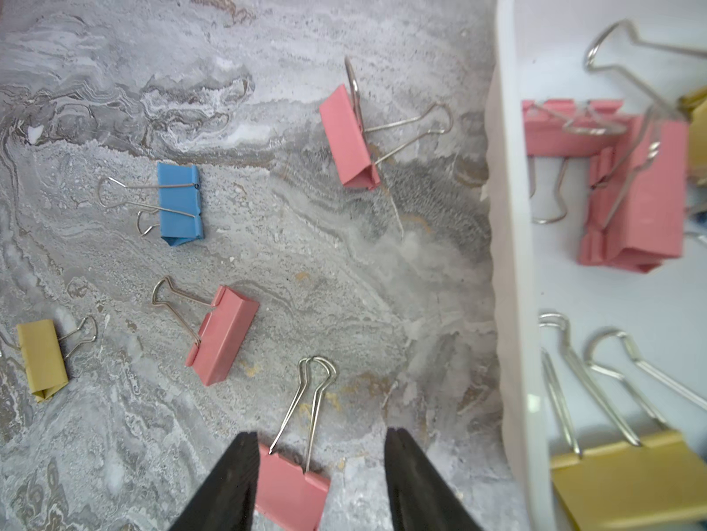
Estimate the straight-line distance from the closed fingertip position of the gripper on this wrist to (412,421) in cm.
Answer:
7.8

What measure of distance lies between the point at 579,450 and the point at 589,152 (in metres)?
0.127

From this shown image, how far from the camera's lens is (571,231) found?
0.158 metres

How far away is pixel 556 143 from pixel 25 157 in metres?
0.407

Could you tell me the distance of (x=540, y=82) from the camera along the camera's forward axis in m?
0.173

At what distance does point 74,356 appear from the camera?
197mm

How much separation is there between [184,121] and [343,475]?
0.247 meters

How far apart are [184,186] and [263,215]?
0.193 ft

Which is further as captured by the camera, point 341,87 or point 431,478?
point 341,87

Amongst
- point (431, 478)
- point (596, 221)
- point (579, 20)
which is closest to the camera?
point (431, 478)

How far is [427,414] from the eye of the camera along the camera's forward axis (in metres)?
0.156

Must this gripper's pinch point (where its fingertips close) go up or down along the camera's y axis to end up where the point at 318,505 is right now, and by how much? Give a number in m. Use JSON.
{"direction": "down", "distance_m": 0.064}

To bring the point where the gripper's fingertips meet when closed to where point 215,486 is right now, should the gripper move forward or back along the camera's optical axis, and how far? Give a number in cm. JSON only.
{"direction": "back", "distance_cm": 2.8}

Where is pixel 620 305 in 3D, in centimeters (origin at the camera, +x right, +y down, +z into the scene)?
(12.0, 1.7, 14.9)

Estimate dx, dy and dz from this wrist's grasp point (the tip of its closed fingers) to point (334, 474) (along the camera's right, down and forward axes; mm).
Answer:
(0, 53, 64)

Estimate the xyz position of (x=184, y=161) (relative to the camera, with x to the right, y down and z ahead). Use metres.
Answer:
(-0.125, -0.072, 0.209)

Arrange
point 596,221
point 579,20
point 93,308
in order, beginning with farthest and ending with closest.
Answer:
point 93,308 > point 579,20 > point 596,221

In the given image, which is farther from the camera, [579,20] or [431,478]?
[579,20]

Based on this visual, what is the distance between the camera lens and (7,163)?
0.245 metres

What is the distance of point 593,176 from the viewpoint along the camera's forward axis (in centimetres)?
15.5

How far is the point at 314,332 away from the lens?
172 millimetres

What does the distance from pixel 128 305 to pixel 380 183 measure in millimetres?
191

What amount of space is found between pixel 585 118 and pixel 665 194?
0.150ft

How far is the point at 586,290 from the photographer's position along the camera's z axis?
0.152 m

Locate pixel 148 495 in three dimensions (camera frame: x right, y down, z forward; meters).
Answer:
(-0.129, 0.135, 0.170)

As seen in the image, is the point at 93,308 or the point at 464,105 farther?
the point at 93,308

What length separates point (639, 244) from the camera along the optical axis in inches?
4.69
